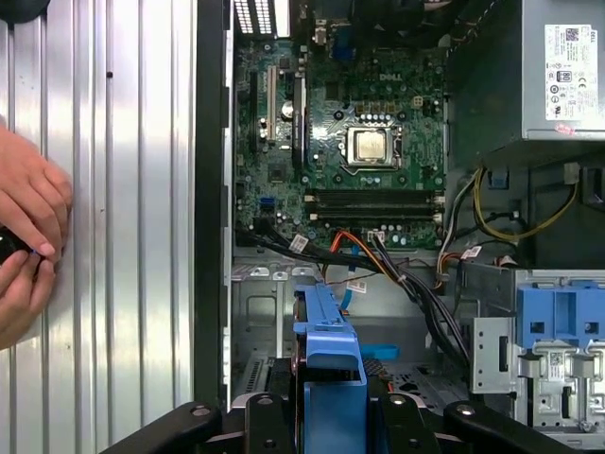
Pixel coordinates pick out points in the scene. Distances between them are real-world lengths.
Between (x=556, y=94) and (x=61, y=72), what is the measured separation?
53.3 cm

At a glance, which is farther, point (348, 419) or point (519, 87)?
point (519, 87)

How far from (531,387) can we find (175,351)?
14.71 inches

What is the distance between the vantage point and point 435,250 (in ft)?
1.475

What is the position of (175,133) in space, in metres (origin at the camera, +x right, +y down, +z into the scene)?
(-0.154, -0.121, 0.458)

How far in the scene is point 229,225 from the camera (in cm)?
29.0

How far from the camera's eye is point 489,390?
295mm

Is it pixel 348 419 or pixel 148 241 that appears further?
pixel 148 241

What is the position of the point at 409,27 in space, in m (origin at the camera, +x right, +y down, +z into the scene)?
(0.105, -0.198, 0.359)

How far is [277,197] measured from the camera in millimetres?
439

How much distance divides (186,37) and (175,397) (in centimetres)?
44.3

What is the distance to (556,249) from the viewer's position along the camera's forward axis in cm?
39.4

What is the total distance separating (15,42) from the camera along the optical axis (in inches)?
18.01

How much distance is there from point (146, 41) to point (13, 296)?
1.091 ft

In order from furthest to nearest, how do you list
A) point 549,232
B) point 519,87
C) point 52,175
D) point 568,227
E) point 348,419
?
point 52,175 → point 549,232 → point 568,227 → point 519,87 → point 348,419

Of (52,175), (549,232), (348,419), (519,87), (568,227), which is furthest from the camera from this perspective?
(52,175)

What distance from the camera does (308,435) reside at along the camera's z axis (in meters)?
0.124

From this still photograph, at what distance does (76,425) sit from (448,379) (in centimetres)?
45.1

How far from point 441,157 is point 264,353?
0.316 m

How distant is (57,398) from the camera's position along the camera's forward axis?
1.489 feet

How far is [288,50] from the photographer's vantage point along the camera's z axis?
1.445ft

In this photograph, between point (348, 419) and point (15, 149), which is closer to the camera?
point (348, 419)

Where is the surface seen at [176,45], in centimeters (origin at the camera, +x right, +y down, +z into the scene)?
(-15.4, -23.1, 45.9)
